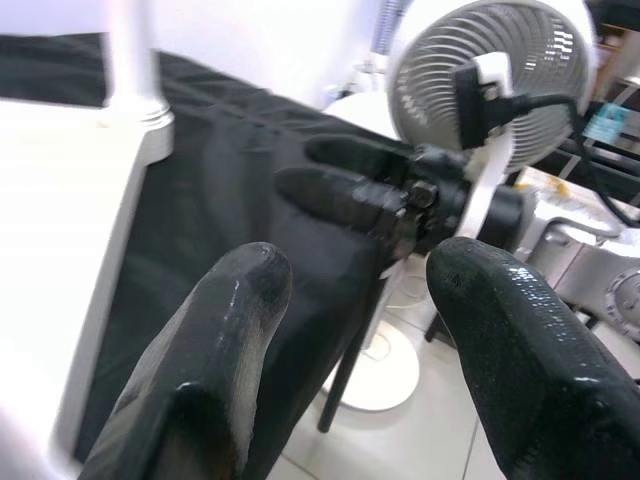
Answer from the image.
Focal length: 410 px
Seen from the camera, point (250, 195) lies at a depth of 33.7 centimetres.
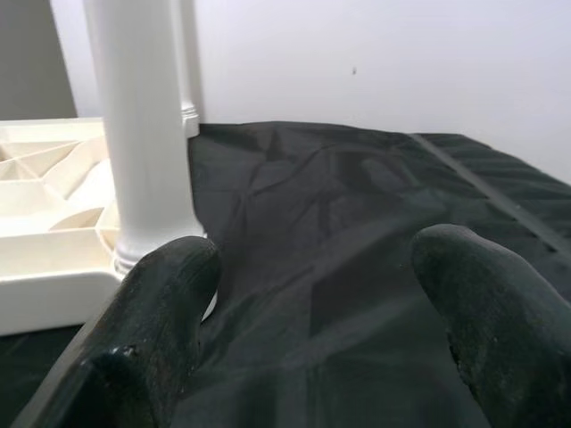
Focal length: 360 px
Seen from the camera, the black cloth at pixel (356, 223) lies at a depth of 29.6 centimetres.
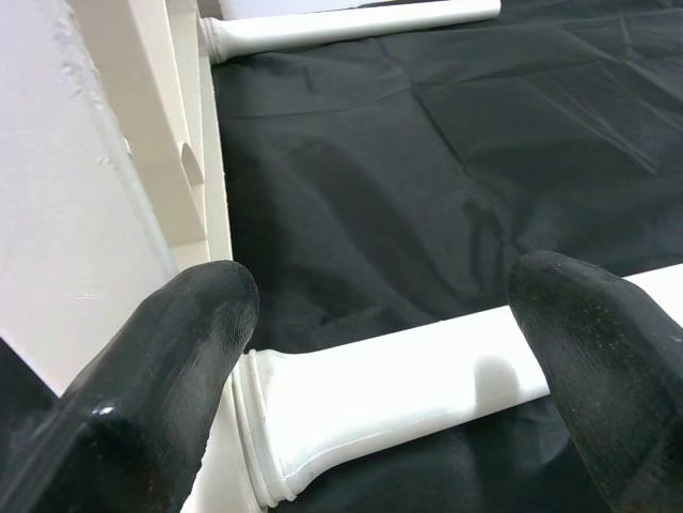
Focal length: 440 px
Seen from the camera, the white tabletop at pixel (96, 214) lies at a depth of 7.9 centimetres.
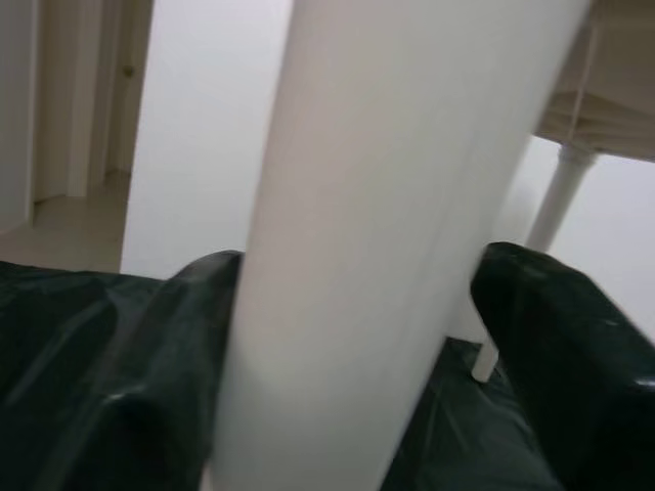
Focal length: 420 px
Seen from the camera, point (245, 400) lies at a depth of 7.2 centimetres.
